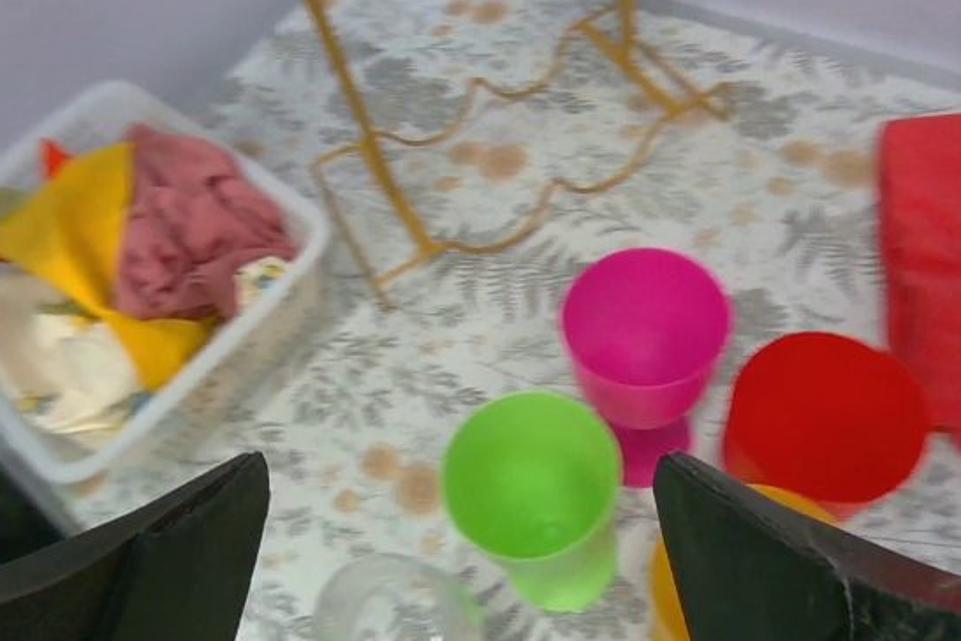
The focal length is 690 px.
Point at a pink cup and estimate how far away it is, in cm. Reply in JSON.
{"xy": [645, 312], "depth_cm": 39.8}
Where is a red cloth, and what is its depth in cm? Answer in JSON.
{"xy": [949, 169], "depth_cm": 50.4}
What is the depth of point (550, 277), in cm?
56.6
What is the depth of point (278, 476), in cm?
53.4
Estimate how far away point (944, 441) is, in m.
0.44
